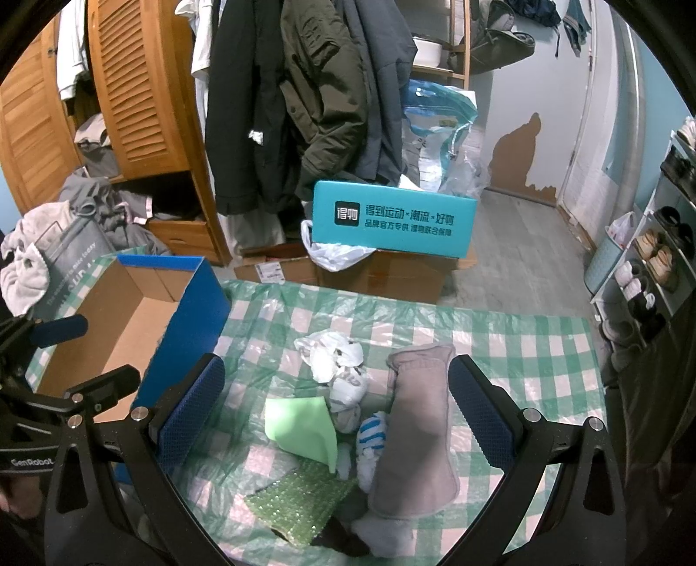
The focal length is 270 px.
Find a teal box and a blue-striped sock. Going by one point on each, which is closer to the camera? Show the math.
Teal box: pixel (394, 222), depth ≈ 53.5 cm
Blue-striped sock: pixel (372, 436), depth ≈ 24.9 cm
Comparison: 24.9 < 53.5
Closer: blue-striped sock
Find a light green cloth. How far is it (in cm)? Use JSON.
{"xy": [305, 429], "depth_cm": 26.8}
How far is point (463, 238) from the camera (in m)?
0.530
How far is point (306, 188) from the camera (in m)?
0.538
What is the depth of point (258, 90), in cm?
48.7
